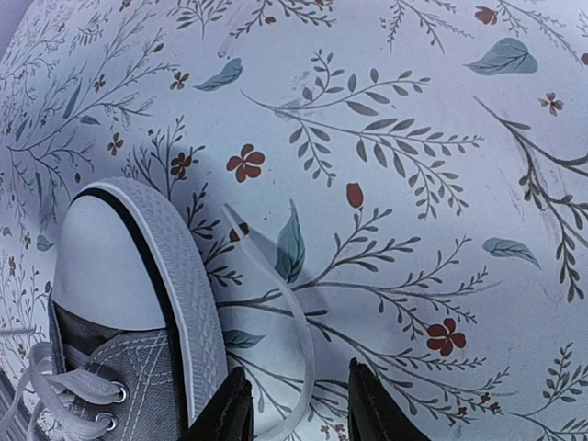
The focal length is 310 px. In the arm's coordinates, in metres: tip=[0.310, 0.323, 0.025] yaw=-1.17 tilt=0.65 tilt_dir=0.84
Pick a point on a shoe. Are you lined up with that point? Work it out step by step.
Shoe: pixel (131, 367)
Going straight down, the gripper lands at: (314, 361)
Error right in the image ≈ -0.057 m
Error up in the image ≈ 0.001 m
Image right, in the arm's axes = (cos(yaw), sin(yaw)) = (cos(-1.17), sin(-1.17)) = (0.390, -0.921)
Image up, in the arm's axes = (-sin(yaw), cos(yaw)) = (0.921, 0.390)
Move = error right × image right + error up × image up = -0.057 × (0.390, -0.921) + 0.001 × (0.921, 0.390) = (-0.021, 0.053) m
Target = tip + move = (0.310, 0.323) + (-0.021, 0.053) = (0.289, 0.376) m
Length of the move = √((-0.021)² + 0.053²) = 0.057 m
Lined up (within 0.02 m)? 0.057 ≥ 0.02, so no
